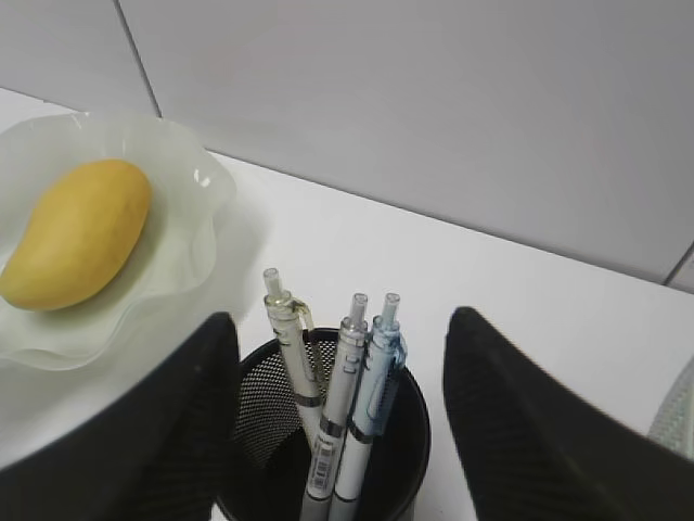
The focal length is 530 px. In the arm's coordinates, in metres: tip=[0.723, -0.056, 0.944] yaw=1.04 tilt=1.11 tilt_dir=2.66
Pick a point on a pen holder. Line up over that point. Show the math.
Pen holder: at (268, 466)
Where the gripper would land: (364, 486)
Gap right in the picture ≈ -0.048 m
Gap up in the picture ≈ 0.025 m
Picture right, in the arm's axes = (cos(yaw), sin(yaw)) = (cos(1.04), sin(1.04)) = (0.506, 0.862)
Picture up, in the arm's axes = (-sin(yaw), cos(yaw)) = (-0.862, 0.506)
Move = gap right × picture right + gap up × picture up = -0.048 × (0.506, 0.862) + 0.025 × (-0.862, 0.506) = (-0.046, -0.029) m
Goal = tip + move = (0.723, -0.056) + (-0.046, -0.029) = (0.677, -0.085) m
Distance to move = √((-0.046)² + (-0.029)²) = 0.054 m
Lined up before the move (within 0.02 m)? 0.054 ≥ 0.02, so no
